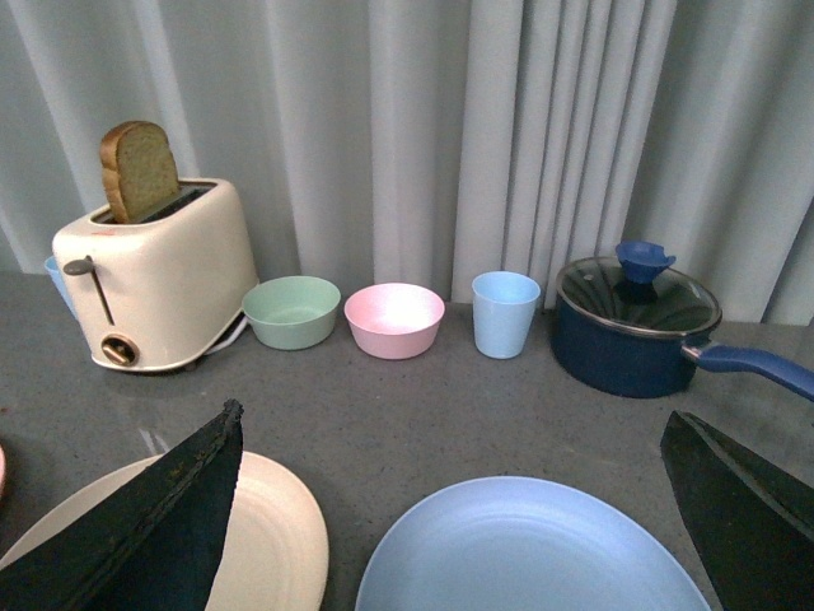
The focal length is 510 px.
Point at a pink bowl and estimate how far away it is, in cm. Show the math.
Position in the image: (394, 317)
Endpoints: (349, 321), (439, 321)
Size in the image = 439 - 349 = 90 px
Real size ≈ 10.5 cm
Depth = focal length · real size / size in the image = 510 · 10.5 / 90 = 59.5 cm
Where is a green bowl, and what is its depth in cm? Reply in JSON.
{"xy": [289, 311], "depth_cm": 65.1}
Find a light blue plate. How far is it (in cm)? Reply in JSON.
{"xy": [490, 544], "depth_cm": 37.3}
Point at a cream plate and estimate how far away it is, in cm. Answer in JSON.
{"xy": [272, 569], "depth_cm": 34.8}
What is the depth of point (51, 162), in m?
0.684
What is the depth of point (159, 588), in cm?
7.2
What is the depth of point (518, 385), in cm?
53.9
